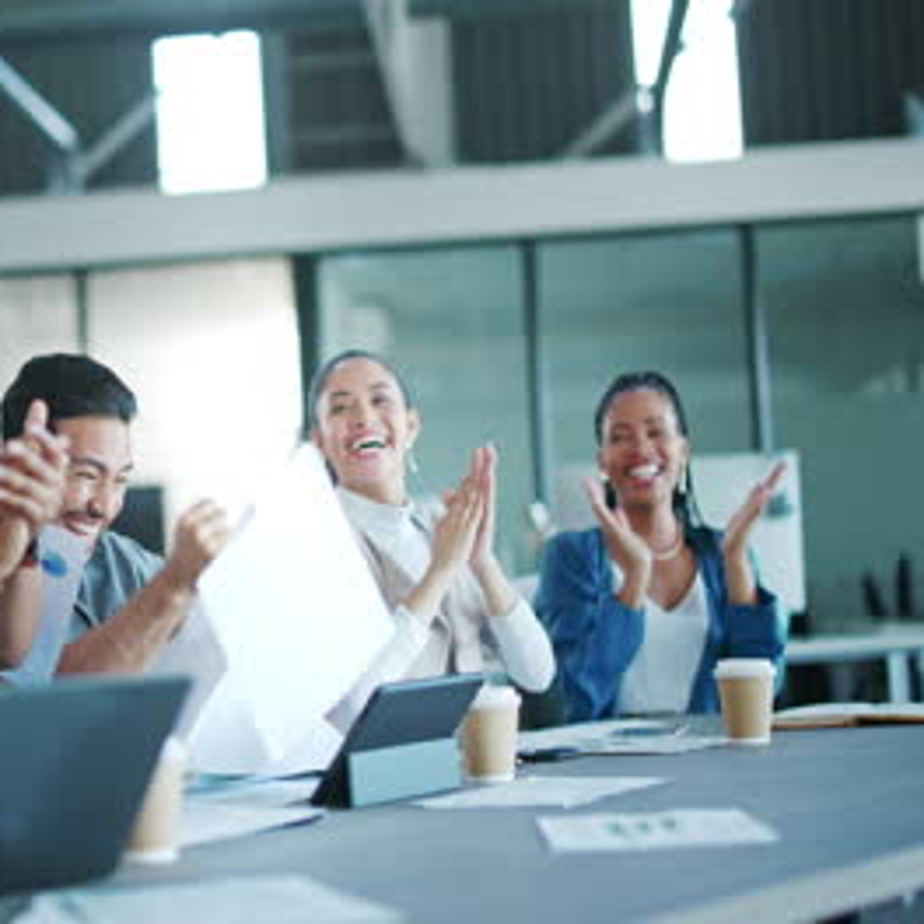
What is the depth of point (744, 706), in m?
2.357
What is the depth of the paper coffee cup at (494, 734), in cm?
206.2
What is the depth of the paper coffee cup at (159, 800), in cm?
154.1
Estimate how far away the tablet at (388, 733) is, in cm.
191.2
